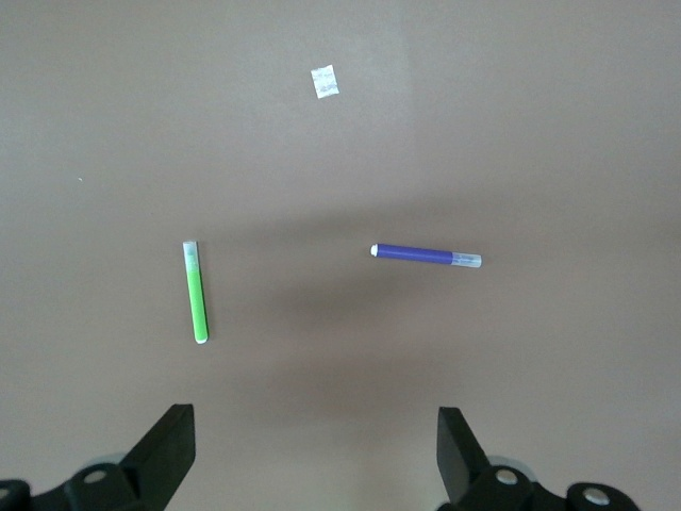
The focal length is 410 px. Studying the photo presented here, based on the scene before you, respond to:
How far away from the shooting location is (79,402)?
559 mm

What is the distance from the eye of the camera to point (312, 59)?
0.439 metres

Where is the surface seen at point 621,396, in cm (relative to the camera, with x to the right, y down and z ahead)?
(37.3, 18.3, 54.8)

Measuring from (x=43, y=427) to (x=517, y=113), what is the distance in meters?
0.737

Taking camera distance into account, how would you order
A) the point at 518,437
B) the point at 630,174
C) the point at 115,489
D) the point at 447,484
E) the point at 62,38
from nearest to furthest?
the point at 115,489 < the point at 447,484 < the point at 62,38 < the point at 630,174 < the point at 518,437

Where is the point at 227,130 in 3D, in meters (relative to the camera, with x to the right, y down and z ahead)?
(-0.130, -0.145, 0.460)

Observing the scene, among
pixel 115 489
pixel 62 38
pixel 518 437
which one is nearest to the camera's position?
pixel 115 489

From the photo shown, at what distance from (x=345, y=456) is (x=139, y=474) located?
518mm

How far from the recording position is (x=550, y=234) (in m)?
0.490

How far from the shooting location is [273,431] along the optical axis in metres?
0.569

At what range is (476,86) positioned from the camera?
445 mm

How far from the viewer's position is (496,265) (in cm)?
50.1

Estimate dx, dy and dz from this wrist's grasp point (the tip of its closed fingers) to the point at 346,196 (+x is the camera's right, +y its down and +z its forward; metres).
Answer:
(0.013, -0.136, 0.315)

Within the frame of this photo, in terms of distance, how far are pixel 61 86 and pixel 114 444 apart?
46.8 centimetres

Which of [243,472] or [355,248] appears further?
[243,472]

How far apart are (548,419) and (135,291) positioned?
0.571 metres

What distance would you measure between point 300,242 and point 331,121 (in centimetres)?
14.2

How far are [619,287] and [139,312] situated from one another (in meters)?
0.602

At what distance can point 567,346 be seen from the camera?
52.9 centimetres

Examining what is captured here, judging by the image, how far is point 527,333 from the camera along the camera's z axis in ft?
1.722

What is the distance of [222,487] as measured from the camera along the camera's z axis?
59.7 centimetres

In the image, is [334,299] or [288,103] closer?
[288,103]

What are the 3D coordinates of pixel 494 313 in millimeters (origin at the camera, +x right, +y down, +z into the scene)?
(189, 67, 518)

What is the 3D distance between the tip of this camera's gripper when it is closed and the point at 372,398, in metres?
0.411

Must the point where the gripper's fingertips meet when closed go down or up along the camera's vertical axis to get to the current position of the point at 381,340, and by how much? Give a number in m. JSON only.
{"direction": "down", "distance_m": 0.040}

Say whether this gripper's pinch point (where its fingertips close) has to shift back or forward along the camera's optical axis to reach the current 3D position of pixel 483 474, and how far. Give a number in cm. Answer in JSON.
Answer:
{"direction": "back", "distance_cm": 5.5}

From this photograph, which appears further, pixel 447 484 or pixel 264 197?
pixel 264 197
